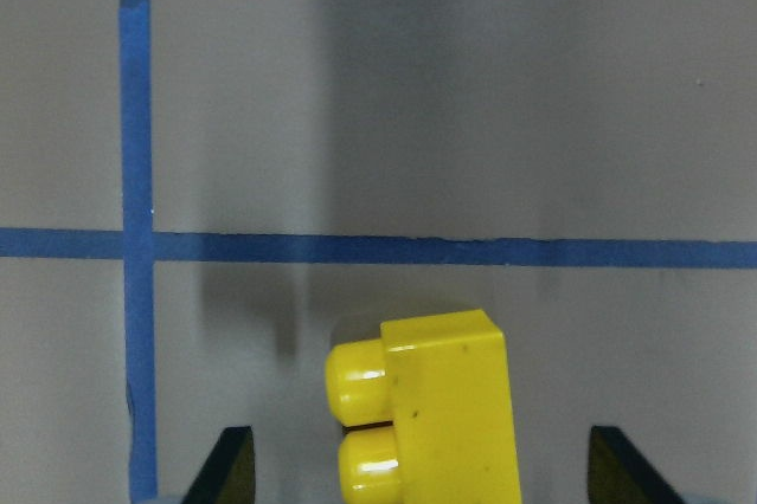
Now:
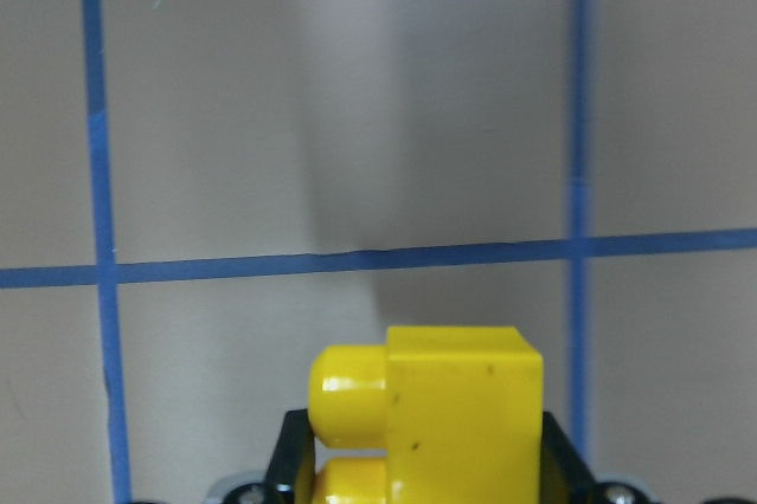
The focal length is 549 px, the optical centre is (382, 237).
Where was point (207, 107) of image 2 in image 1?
[303, 10]
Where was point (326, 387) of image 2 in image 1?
moved
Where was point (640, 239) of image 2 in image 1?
out of view
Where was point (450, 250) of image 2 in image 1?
[628, 240]
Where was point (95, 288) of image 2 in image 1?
[120, 264]
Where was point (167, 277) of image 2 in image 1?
[228, 255]
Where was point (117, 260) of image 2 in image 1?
[155, 227]
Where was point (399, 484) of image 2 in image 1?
out of view
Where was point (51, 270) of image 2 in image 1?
[54, 235]
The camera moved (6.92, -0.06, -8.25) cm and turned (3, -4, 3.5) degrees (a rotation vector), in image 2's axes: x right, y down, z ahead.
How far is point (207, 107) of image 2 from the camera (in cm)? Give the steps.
Same point in image 1: (303, 10)
Lens distortion: small
Without the rotation = (303, 10) rotated by (-3, 4, -3.5) degrees = (331, 49)
Shift in x = 331 - 207 = 124 px
Pixels from centre = 331 - 382 = -51 px
Depth = (focal length · move right - pixels from centre · move ahead) / shift = (549 · 6.92 - (-51) · (-8.25)) / 124 = (3799.08 - 420.75) / 124 = 3378.33 / 124 = 27.2 cm
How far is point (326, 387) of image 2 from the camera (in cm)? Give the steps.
Same point in image 1: it moved, so can't triangulate
Estimated depth ≈ 13.5 cm
